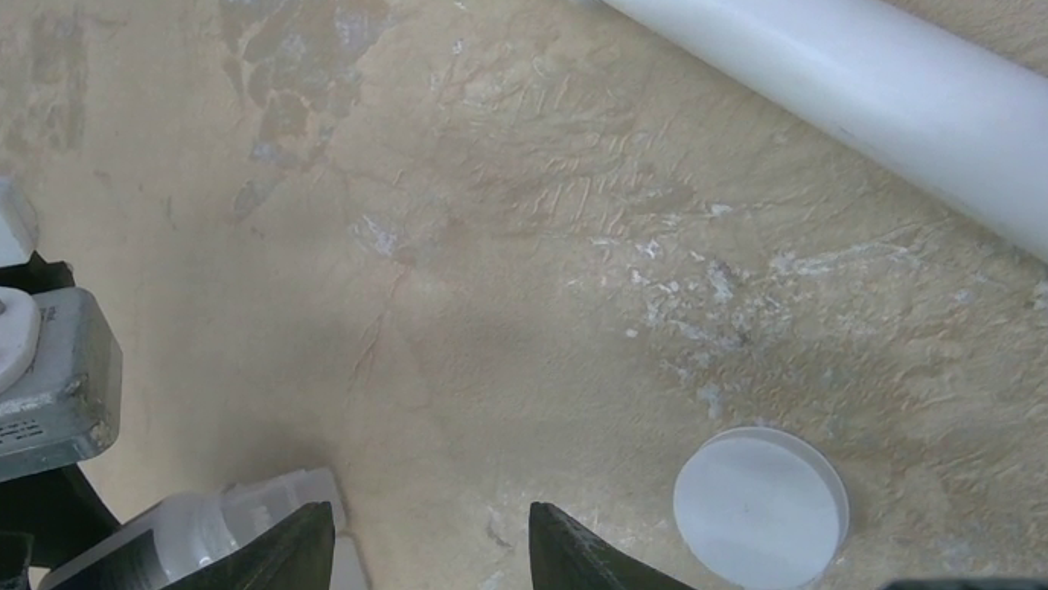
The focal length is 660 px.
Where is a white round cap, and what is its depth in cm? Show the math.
Position in the image: (759, 503)
Endpoints: (718, 572), (804, 443)
Size in the image = sqrt((804 - 718)**2 + (572 - 443)**2) = 155 px
Actual size ~ 4.0 cm
Depth = focal length * actual size / size in the image = 660 * 4.0 / 155 = 17.0 cm
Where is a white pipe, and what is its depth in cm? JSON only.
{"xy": [911, 95], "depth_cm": 12.4}
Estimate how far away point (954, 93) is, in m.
0.120
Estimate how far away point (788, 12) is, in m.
0.135
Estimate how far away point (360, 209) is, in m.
0.251
